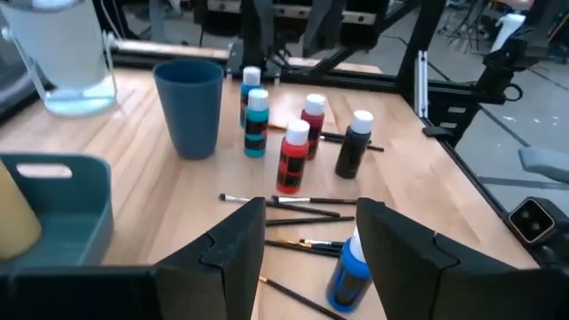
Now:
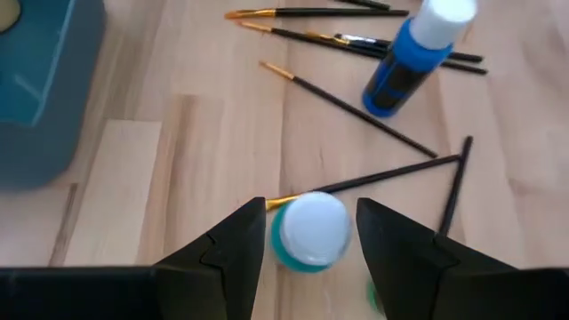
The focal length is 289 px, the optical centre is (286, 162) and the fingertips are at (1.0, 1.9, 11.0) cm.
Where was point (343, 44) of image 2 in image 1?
[307, 247]
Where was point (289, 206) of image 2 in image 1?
out of view
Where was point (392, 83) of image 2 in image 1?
[345, 286]
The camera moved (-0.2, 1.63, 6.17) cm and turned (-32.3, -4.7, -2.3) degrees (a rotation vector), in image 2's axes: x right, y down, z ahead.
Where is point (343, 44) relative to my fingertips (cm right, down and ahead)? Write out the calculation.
Match in image 1: (307, 247)
Lens distortion: small
With the camera's turn undone = (307, 247) rotated by (32.3, 4.7, 2.3) degrees = (331, 81)
Parallax in y = 81 - 44 = 37 px
Pixels from centre = 81 - 162 = -81 px
Depth = (focal length * move down - pixels from centre * move ahead) / parallax = (289 * 1.63 - (-81) * 6.17) / 37 = (471.07 - (-499.77)) / 37 = 970.84 / 37 = 26.2 cm
Right of the camera = (x - centre x) * depth / focal length = (343 - 286) * 26.2 / 289 = 5.2 cm
Down from the camera = (y - centre y) * depth / focal length = (44 - 162) * 26.2 / 289 = -10.7 cm
From the fingertips = (right, down, depth) - fingertips = (5.2, -10.7, 26.2) - (1.0, 1.9, 11.0) = (4.2, -12.6, 15.2) cm
Between the fingers? no
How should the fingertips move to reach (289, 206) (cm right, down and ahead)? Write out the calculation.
Match in image 1: out of view, so can't triangulate
Depth ≈ 11.7 cm
Right of the camera = (x - centre x) * depth / focal length = (289 - 286) * 11.7 / 289 = 0.1 cm
Down from the camera = (y - centre y) * depth / focal length = (206 - 162) * 11.7 / 289 = 1.8 cm
From the fingertips = (right, down, depth) - fingertips = (0.1, 1.8, 11.7) - (1.0, 1.9, 11.0) = (-0.9, -0.1, 0.7) cm
Between the fingers? maybe
